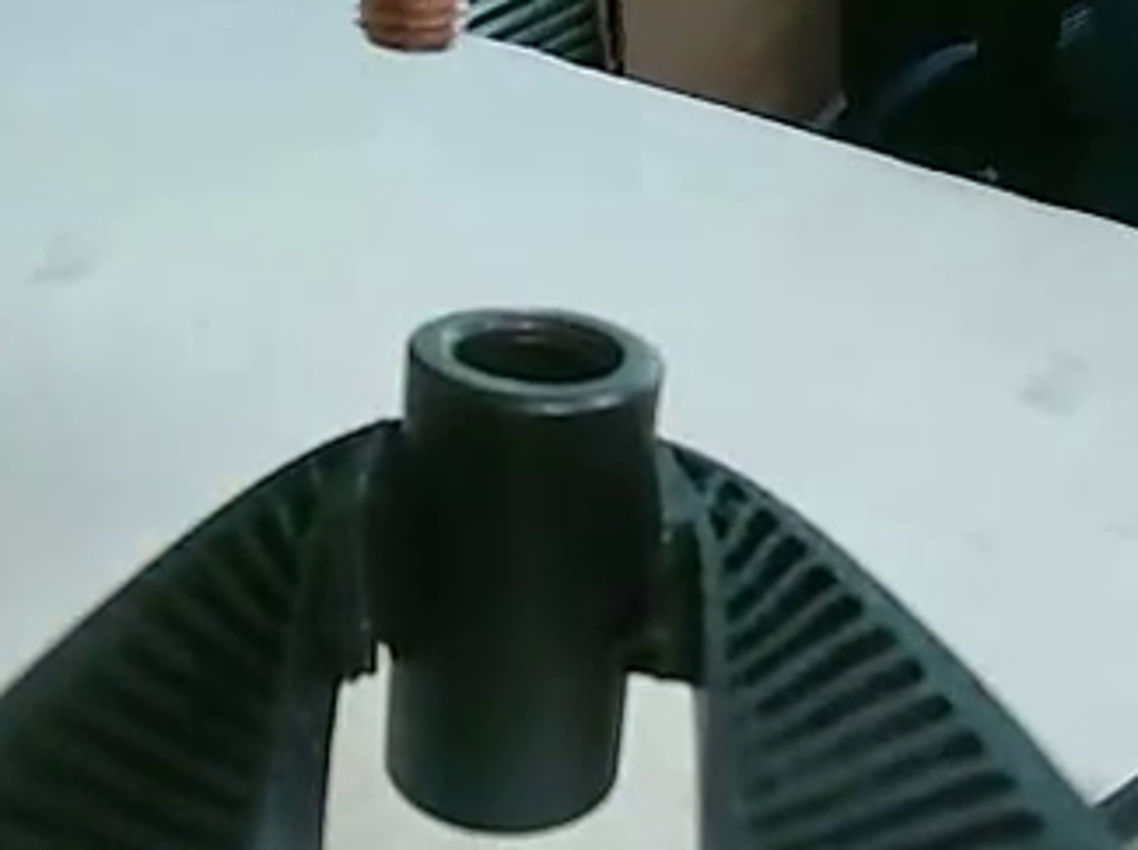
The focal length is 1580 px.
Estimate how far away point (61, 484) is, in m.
0.377
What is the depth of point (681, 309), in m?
0.464
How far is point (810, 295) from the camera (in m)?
0.476
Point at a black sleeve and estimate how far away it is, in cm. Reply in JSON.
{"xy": [516, 550], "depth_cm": 12.7}
